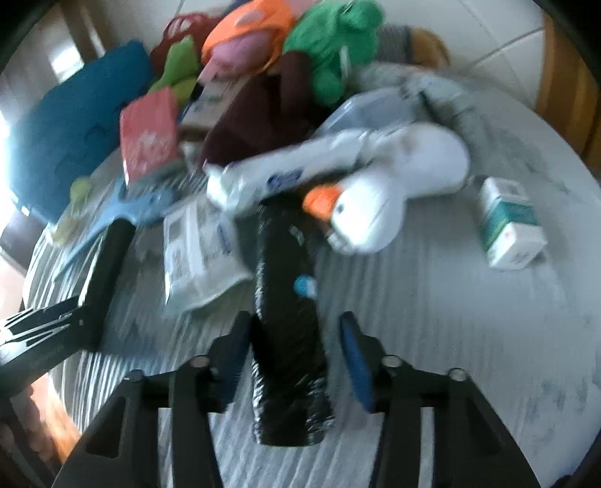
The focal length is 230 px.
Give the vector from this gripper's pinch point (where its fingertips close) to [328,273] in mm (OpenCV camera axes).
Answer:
(20, -26, 18)

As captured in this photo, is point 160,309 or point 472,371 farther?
point 160,309

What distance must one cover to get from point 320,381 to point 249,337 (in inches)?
1.53

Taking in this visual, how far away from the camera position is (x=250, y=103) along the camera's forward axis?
0.16m

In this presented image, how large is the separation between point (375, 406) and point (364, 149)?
126mm

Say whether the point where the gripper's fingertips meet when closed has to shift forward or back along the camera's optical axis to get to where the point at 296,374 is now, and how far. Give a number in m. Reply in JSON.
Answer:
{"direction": "back", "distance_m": 0.039}

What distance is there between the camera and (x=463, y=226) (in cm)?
14.2

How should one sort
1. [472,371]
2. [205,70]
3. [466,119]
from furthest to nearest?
[205,70] > [466,119] > [472,371]

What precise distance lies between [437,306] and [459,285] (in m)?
0.02

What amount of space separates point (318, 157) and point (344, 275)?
7.4cm

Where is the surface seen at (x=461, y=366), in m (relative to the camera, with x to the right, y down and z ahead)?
(0.096, 0.064, 0.097)

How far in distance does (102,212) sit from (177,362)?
31.1 cm

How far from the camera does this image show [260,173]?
0.12 meters

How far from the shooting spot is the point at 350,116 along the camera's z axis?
12.7 cm

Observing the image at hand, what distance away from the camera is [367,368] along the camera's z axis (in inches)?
2.82

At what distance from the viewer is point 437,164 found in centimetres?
12.4

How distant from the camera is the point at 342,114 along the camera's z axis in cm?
13.0

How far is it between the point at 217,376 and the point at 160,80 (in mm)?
371

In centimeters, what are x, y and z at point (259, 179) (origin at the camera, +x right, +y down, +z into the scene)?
(-2.0, -4.3, 12.3)

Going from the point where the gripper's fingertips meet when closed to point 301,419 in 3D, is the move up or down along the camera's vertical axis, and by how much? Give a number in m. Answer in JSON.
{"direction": "down", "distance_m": 0.031}

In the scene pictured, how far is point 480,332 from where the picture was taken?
0.338ft

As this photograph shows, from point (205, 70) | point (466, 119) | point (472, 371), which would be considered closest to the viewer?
point (472, 371)

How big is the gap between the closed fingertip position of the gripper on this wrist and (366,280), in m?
0.05

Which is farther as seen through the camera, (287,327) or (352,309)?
(352,309)

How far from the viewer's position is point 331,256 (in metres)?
0.15

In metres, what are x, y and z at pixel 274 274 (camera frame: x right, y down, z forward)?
(-0.011, 0.009, 0.115)

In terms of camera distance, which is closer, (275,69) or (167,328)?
(167,328)
